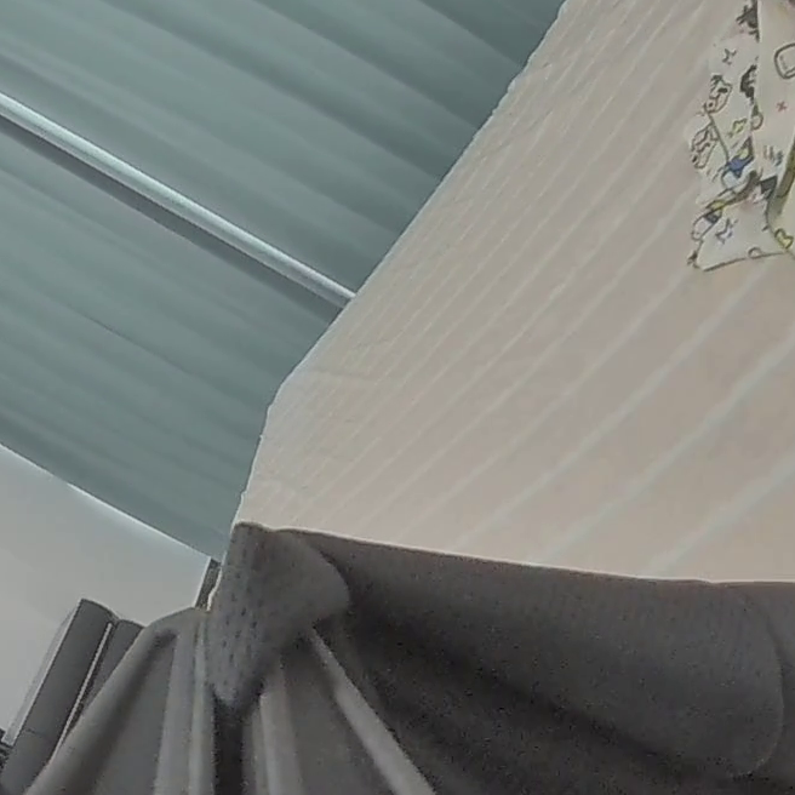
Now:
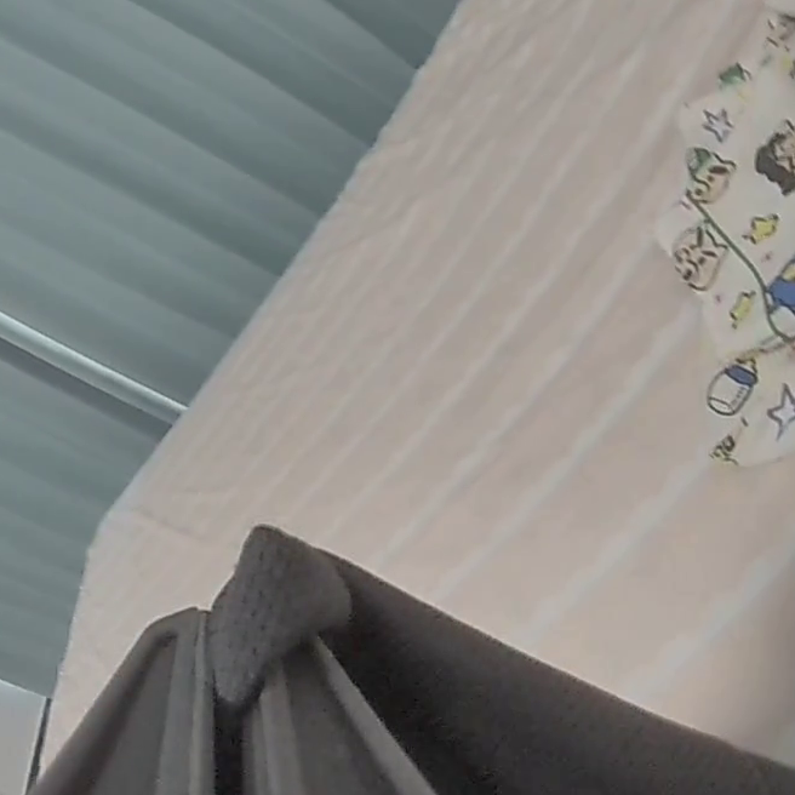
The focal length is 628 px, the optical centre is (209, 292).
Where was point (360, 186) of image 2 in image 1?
[509, 101]
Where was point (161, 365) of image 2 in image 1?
[337, 257]
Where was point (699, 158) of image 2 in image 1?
[715, 82]
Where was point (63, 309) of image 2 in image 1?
[255, 205]
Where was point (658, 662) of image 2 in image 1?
[644, 384]
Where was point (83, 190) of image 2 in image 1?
[274, 104]
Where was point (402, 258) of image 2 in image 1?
[533, 157]
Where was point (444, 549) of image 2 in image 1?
[535, 344]
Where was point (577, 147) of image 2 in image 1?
[655, 73]
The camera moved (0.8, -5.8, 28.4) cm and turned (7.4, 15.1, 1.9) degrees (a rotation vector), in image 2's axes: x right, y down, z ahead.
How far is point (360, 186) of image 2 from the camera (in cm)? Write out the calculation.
Match in image 1: (509, 101)
Lens distortion: too large to triangulate
Depth ≈ 105.2 cm
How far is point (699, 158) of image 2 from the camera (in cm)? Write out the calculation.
Match in image 1: (715, 82)
Lens distortion: too large to triangulate
Depth ≈ 36.7 cm
